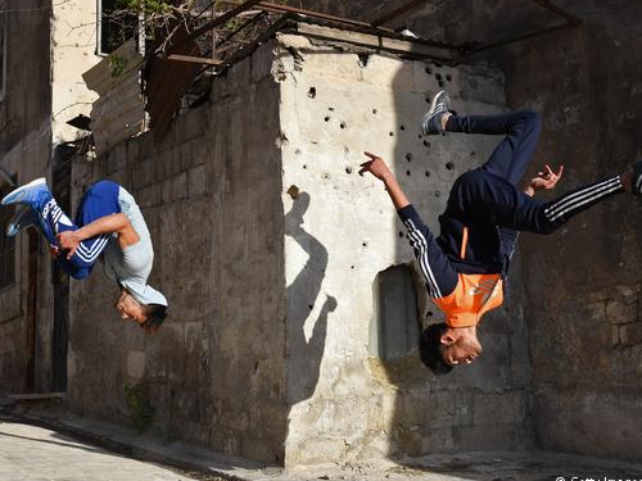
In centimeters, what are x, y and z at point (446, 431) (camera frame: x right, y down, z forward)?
(104, 158, 742)

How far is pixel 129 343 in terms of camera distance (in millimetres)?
9039

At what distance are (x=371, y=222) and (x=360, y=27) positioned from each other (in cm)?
166

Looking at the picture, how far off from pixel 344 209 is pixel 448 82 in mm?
1719

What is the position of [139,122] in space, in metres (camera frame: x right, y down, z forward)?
(-1.95, -1.27, 9.54)

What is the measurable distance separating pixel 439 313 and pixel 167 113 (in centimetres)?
324

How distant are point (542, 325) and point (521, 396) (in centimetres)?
65

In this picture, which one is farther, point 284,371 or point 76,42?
point 76,42

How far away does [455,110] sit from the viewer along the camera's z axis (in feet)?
26.4

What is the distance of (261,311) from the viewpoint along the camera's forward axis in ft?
23.3

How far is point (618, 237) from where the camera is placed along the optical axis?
23.8 feet

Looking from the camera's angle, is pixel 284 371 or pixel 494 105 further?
pixel 494 105

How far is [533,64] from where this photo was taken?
8.04 metres

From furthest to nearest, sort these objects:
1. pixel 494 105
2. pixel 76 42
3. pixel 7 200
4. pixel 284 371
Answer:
pixel 76 42 > pixel 494 105 > pixel 284 371 > pixel 7 200

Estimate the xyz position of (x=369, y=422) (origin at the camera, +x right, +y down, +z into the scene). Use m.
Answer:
(0.38, 1.43, 7.03)

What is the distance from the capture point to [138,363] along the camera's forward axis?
8.86m

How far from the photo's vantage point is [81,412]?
32.0 feet

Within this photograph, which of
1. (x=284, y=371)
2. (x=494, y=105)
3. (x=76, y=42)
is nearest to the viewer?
(x=284, y=371)

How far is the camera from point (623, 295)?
7.18 meters

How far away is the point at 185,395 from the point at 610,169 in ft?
13.7

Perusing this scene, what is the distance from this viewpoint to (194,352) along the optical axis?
8.01 m

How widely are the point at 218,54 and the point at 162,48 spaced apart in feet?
2.63
